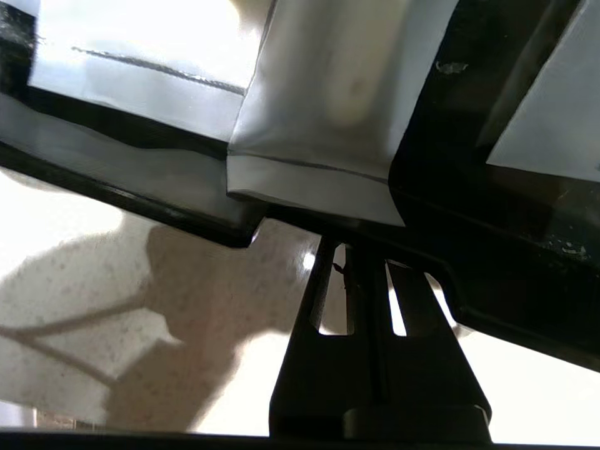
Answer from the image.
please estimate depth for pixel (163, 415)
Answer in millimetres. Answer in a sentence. The estimated depth of pixel (163, 415) from the camera is 211 mm.
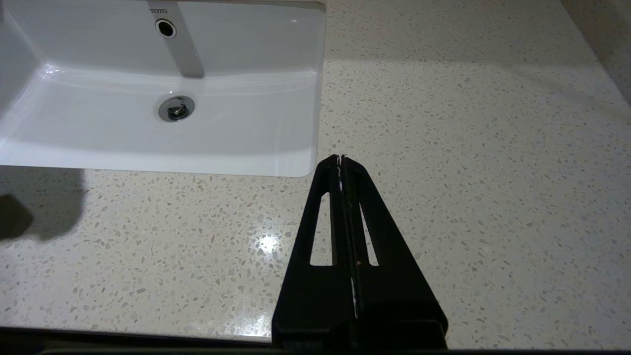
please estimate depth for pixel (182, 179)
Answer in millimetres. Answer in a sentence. The estimated depth of pixel (182, 179) from the camera is 293 mm.
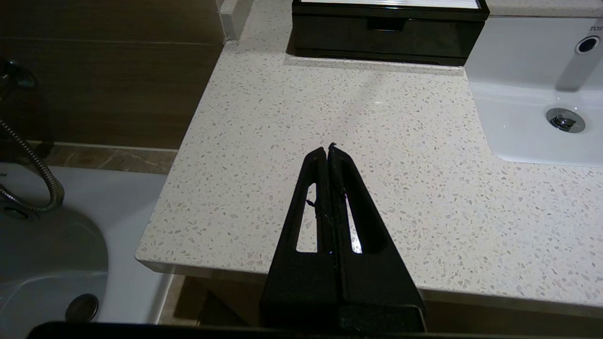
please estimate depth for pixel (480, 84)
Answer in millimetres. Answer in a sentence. The estimated depth of pixel (480, 84) from the camera is 522 mm.
